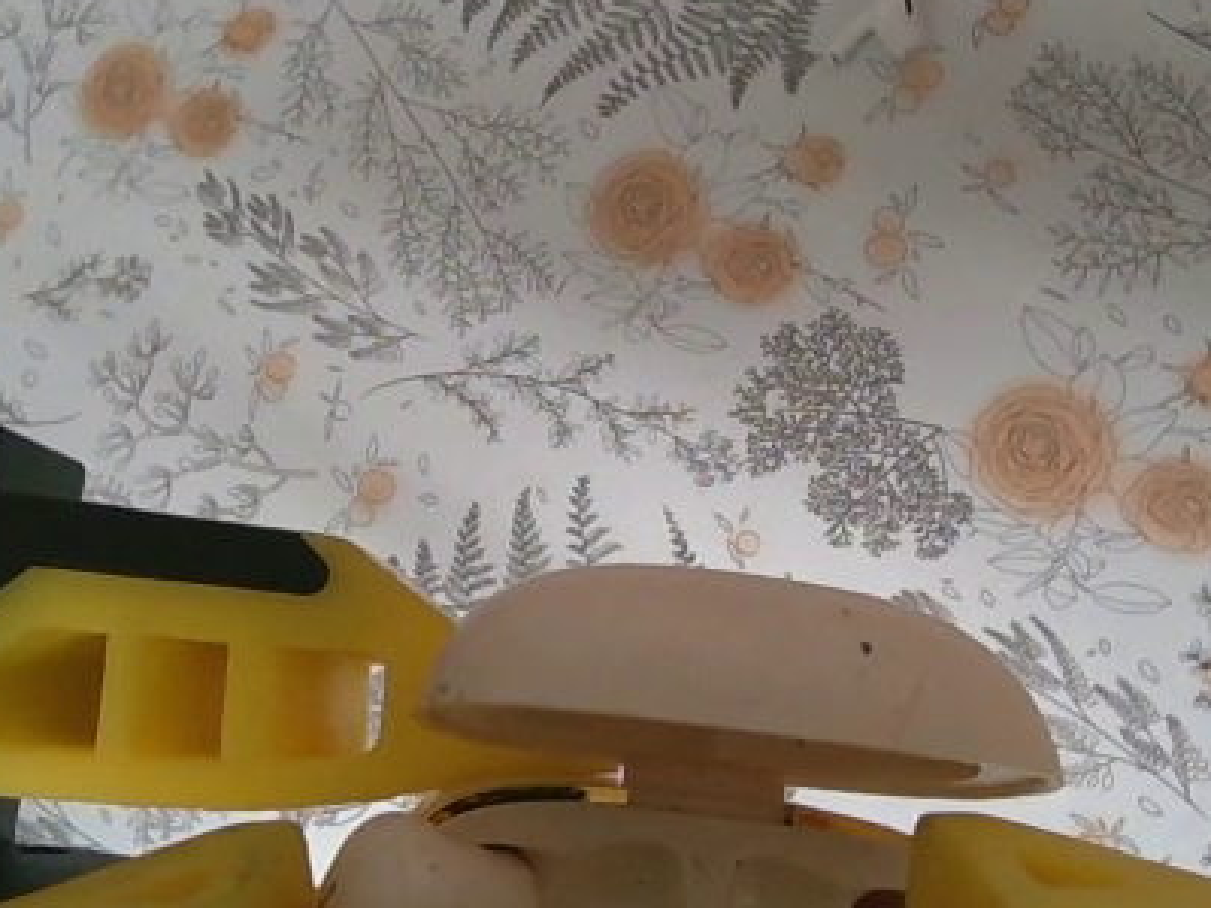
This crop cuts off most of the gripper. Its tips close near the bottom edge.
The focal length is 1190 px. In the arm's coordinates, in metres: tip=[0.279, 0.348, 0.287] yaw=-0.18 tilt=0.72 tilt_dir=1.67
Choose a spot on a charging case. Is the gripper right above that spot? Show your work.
Charging case: pixel (712, 697)
Spot straight below the gripper: (624, 867)
Error right in the image: about 0.010 m
Error up in the image: about 0.013 m
Image right, in the arm's axes = (cos(yaw), sin(yaw)) = (cos(-0.18), sin(-0.18)) = (0.984, -0.179)
Image up, in the arm's axes = (-sin(yaw), cos(yaw)) = (0.179, 0.984)
Move = error right * image right + error up * image up = 0.010 * (0.984, -0.179) + 0.013 * (0.179, 0.984) = (0.012, 0.011) m
New position = tip + move = (0.279, 0.348) + (0.012, 0.011) = (0.291, 0.359) m
Distance to move = sqrt(0.012^2 + 0.011^2) = 0.016 m
Lined up (within 0.02 m)? 0.016 < 0.02, so yes
